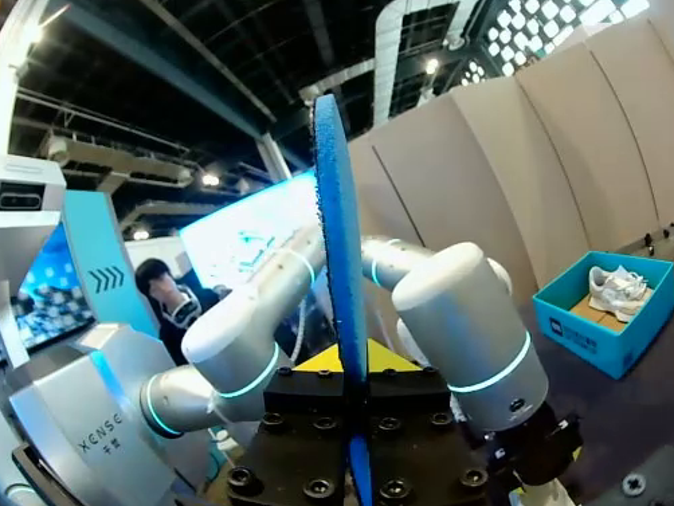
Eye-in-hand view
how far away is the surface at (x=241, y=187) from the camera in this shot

621.2 cm

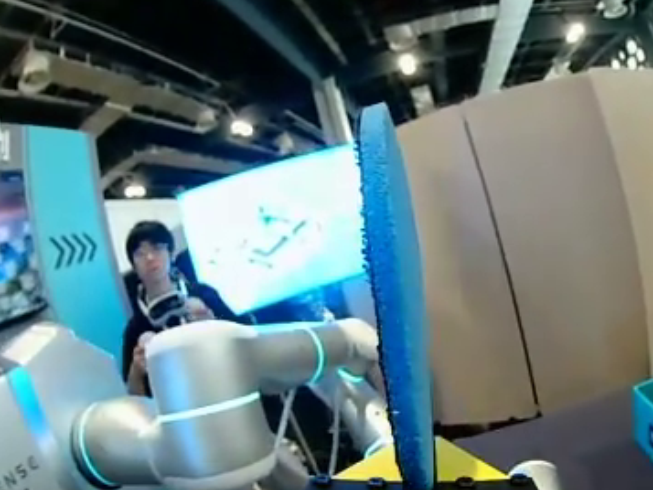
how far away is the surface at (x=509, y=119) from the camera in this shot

167.3 cm

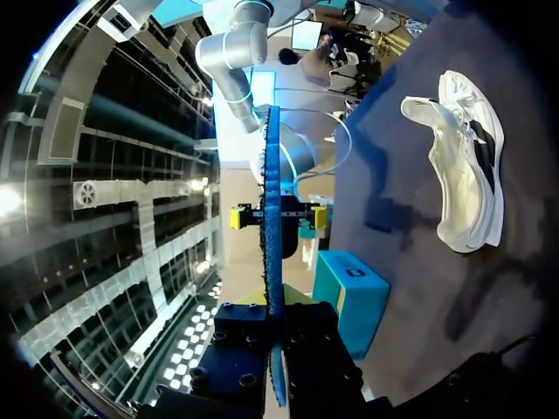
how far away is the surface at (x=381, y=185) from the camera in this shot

51.2 cm

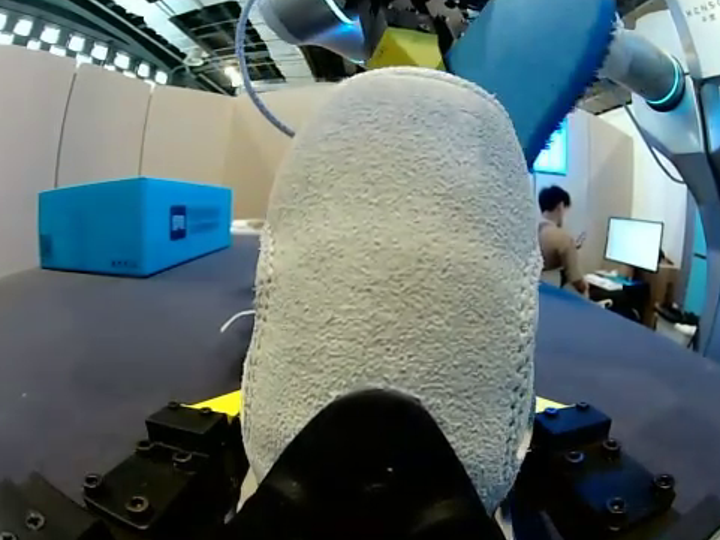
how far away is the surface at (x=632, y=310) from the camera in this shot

162.6 cm

